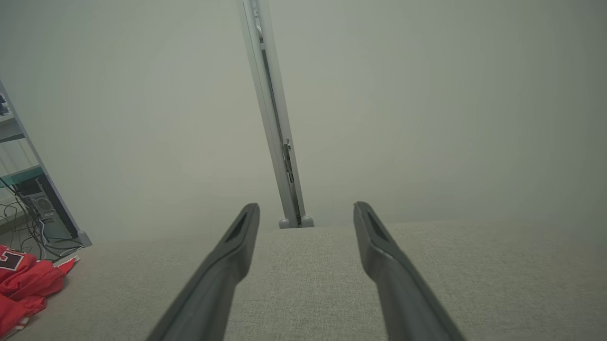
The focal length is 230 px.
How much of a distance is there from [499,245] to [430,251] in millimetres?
103

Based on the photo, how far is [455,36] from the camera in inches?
19.64

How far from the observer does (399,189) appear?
665 mm

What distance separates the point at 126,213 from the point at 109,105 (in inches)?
15.86

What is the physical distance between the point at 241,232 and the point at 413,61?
0.616 meters

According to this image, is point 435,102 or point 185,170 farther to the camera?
point 185,170

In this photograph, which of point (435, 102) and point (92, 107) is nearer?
point (435, 102)

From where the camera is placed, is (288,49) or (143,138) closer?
(288,49)

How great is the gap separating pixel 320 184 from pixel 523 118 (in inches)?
20.58

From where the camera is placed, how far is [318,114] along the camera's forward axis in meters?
0.633

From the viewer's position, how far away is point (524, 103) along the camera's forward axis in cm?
51.4

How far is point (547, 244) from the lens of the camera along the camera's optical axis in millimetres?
323

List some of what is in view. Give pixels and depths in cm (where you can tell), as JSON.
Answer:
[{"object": "post", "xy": [270, 109], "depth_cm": 65.0}, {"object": "shelf", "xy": [9, 130]}]

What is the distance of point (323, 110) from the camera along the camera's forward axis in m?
0.627

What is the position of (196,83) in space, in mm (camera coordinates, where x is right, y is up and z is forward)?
(-297, 296, 646)

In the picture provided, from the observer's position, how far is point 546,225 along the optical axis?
14.61 inches

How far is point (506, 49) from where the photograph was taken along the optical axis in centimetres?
48.5

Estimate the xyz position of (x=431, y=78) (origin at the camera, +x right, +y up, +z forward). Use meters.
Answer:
(0.300, 0.261, 0.541)
